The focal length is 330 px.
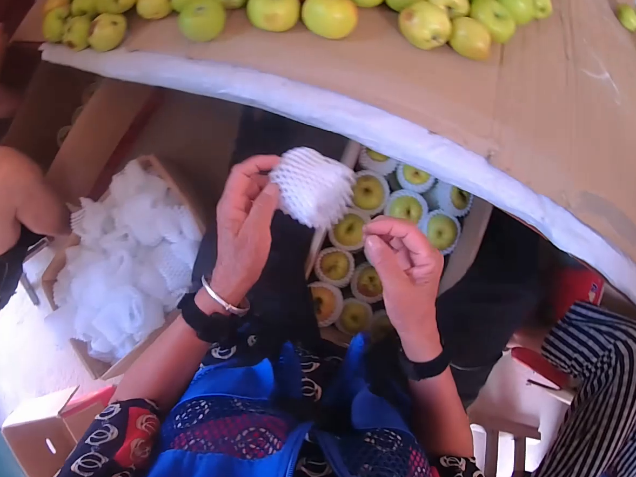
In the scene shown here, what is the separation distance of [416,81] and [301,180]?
8.18 inches

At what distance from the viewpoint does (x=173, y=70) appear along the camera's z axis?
1.270 ft

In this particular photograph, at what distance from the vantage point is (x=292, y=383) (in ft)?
1.096

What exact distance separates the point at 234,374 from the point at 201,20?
431 millimetres

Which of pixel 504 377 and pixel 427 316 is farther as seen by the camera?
pixel 504 377

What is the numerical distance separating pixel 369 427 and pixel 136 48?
1.886 feet

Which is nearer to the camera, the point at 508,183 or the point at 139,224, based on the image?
the point at 508,183

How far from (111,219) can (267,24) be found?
442 mm

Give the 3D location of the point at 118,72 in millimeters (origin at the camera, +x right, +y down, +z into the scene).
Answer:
(-294, -259, 390)

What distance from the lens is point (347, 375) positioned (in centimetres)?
34.4

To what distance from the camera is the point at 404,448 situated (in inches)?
9.42

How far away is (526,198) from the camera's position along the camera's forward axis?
1.208ft

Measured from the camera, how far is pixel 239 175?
0.983ft

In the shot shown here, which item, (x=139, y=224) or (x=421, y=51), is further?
(x=139, y=224)

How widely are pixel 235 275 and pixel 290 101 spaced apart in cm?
22.5

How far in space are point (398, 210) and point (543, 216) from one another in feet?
1.003

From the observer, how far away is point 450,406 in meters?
0.308

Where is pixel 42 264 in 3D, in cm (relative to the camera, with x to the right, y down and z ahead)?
(-90.9, 8.2, 81.8)

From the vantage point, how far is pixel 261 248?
0.990ft

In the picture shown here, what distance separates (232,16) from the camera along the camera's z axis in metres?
0.383

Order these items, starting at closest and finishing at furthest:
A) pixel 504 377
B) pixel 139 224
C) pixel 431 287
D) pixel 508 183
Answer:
pixel 431 287 < pixel 508 183 < pixel 139 224 < pixel 504 377

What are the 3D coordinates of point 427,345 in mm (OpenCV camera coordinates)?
(110, 103, 302)

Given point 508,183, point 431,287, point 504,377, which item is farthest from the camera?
point 504,377
